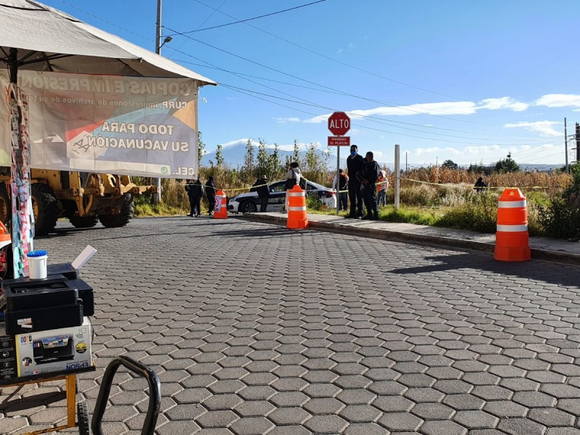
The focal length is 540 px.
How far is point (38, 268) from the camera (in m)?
3.367
